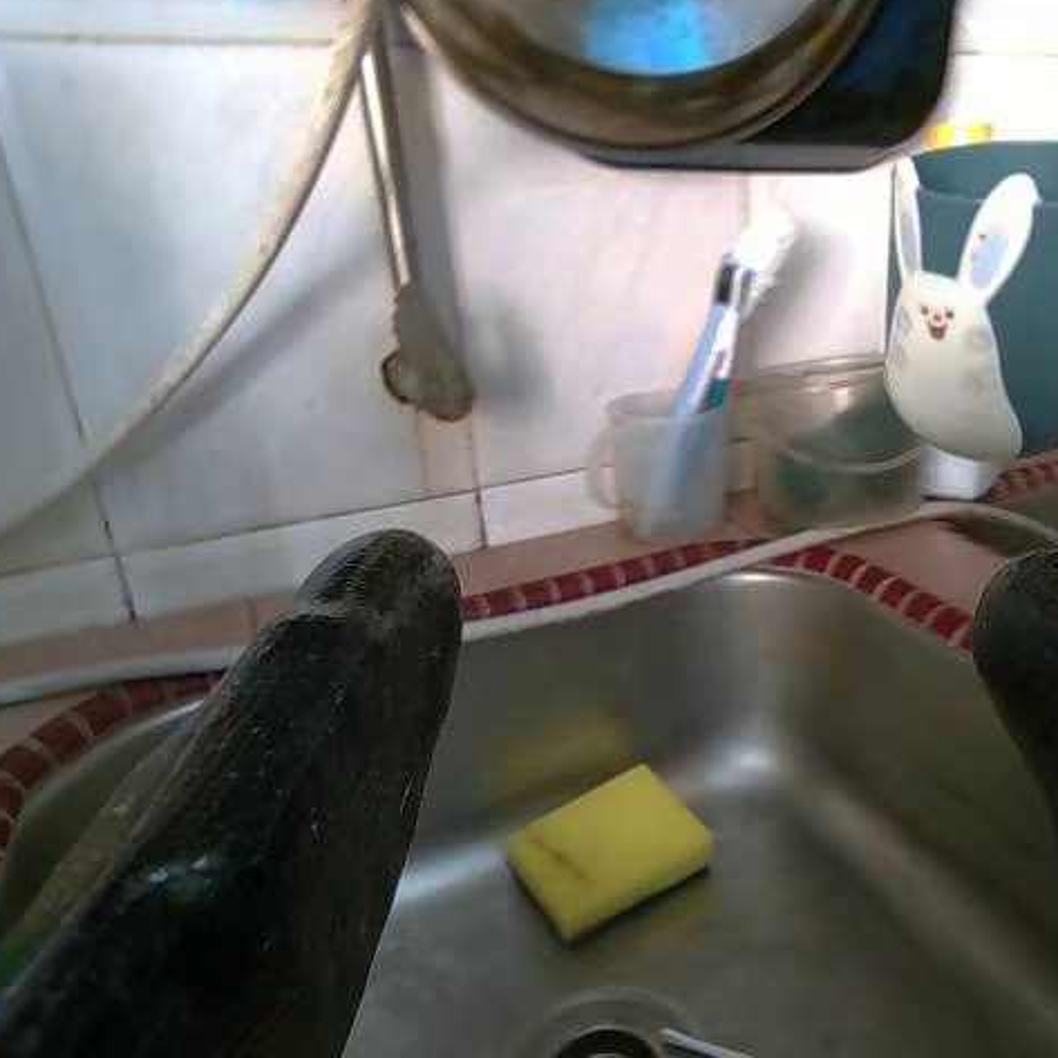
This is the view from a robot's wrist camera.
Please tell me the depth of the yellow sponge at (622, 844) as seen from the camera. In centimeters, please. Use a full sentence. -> Along the camera's viewing axis, the yellow sponge at (622, 844) is 48.7 cm out.
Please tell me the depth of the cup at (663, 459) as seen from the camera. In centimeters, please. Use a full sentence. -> Along the camera's viewing axis, the cup at (663, 459) is 51.6 cm out.
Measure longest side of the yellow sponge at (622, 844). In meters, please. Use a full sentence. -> The object referred to as the yellow sponge at (622, 844) is roughly 0.094 m long.
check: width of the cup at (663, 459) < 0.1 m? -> Yes
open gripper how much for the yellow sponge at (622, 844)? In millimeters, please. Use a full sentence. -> Side to side, the width of the yellow sponge at (622, 844) is about 64 mm.
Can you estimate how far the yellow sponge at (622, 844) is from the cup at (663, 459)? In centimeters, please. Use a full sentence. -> Measured point to point, the cup at (663, 459) and the yellow sponge at (622, 844) are 21.3 cm apart.
